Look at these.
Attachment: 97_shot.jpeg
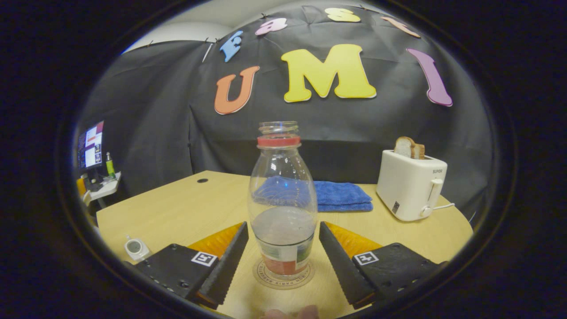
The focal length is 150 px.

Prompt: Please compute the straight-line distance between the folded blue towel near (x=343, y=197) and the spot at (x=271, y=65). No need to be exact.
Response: Straight line: 28 in.

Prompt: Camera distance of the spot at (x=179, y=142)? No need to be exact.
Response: Its depth is about 34 in.

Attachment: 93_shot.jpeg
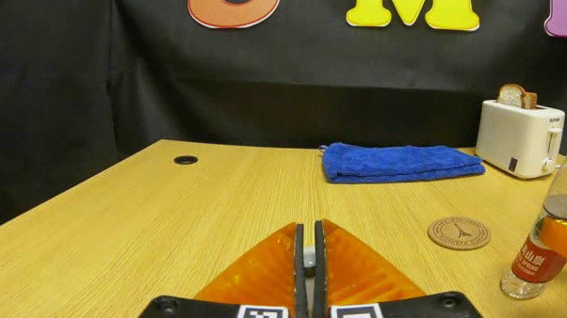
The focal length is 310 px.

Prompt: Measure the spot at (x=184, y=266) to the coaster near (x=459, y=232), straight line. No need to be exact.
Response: Just about 13 in.

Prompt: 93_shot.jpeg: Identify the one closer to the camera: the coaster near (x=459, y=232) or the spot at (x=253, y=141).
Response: It's the coaster near (x=459, y=232).

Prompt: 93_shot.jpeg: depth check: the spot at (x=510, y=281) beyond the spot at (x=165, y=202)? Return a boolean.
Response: False

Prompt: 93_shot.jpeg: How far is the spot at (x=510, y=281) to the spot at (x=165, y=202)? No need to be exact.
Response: Somewhere around 18 in.

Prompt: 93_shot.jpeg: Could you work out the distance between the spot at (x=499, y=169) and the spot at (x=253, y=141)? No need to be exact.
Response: About 24 in, straight-line.

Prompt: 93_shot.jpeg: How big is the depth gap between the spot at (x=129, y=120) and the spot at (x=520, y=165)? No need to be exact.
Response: Approximately 14 in.

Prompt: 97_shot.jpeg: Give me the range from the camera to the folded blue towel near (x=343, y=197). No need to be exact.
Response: Close to 14 in.

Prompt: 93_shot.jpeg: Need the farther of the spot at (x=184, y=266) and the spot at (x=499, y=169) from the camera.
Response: The spot at (x=499, y=169), I'd say.

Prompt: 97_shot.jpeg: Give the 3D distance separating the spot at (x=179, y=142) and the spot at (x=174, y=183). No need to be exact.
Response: approx 19 in

